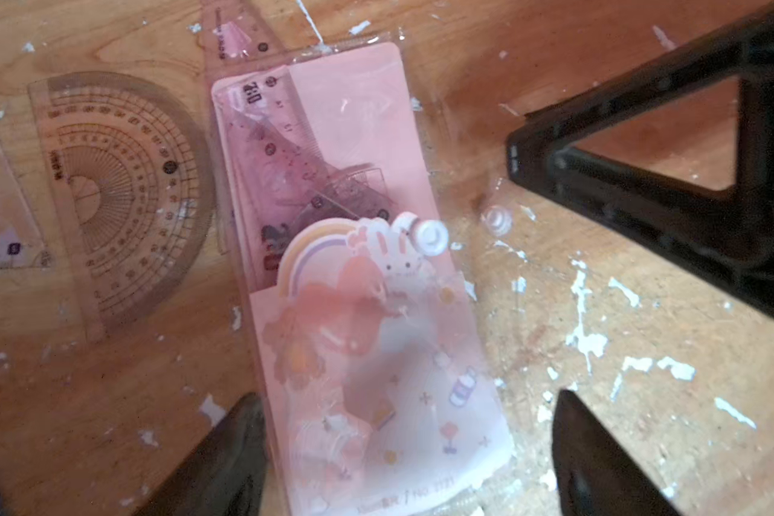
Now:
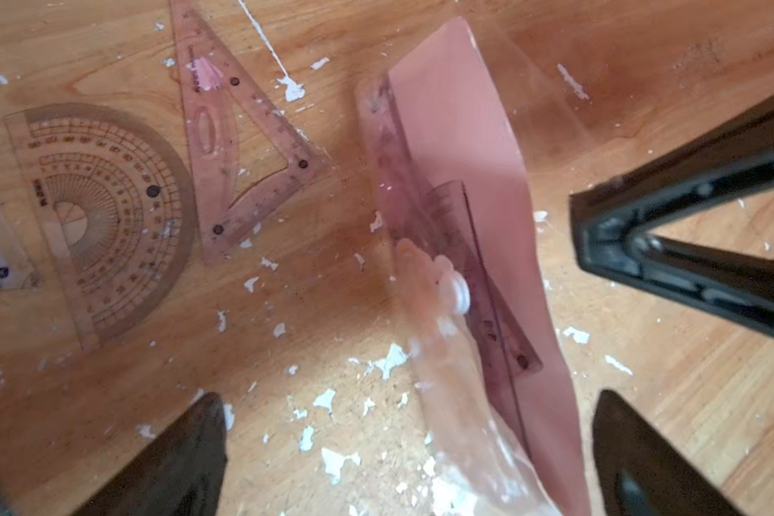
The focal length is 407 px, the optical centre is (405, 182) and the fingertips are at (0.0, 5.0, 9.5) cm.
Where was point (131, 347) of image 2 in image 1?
[138, 339]
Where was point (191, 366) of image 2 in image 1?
[201, 367]
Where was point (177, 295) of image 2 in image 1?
[190, 285]
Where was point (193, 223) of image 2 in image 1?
[210, 204]
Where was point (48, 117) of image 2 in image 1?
[70, 85]
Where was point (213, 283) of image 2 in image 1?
[229, 273]
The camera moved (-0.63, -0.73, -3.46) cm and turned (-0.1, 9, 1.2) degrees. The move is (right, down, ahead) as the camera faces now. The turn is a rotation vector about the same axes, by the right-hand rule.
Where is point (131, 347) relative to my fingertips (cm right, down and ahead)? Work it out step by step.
Match in image 1: (138, 339)
Lens distortion: small
With the camera's turn undone = (138, 339) rotated by (0.1, -9, -1.2) degrees = (39, 365)
Parallax in x = 39 − 131 = -92 px
Pixels from centre = 39 − 405 = -366 px
Depth = (focal length × move right − pixels from centre × move ahead) / parallax = (407 × (-0.63) − (-366) × (-3.46)) / (-92) = (-256.41 − 1266.36) / (-92) = -1522.77 / (-92) = 16.6 cm
Right of the camera ≈ -11.2 cm
Down from the camera ≈ 6.3 cm
Offset = (right, down, depth) − fingertips = (-11.2, 6.3, 16.6) − (0.0, 5.0, 9.5) = (-11.2, 1.3, 7.1) cm
Would the fingertips close on that exact spot? no
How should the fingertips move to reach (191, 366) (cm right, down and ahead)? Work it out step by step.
Match in image 1: (201, 367)
Lens distortion: small
With the camera's turn undone = (201, 367) rotated by (0.1, -9, -1.2) degrees = (118, 390)
Parallax in x = 118 − 191 = -73 px
Pixels from centre = 118 − 405 = -287 px
Depth = (focal length × move right − pixels from centre × move ahead) / parallax = (407 × (-0.63) − (-287) × (-3.46)) / (-73) = (-256.41 − 993.02) / (-73) = -1249.43 / (-73) = 17.1 cm
Right of the camera ≈ -9.0 cm
Down from the camera ≈ 7.3 cm
Offset = (right, down, depth) − fingertips = (-9.0, 7.3, 17.1) − (0.0, 5.0, 9.5) = (-9.0, 2.3, 7.6) cm
Would the fingertips close on that exact spot? no
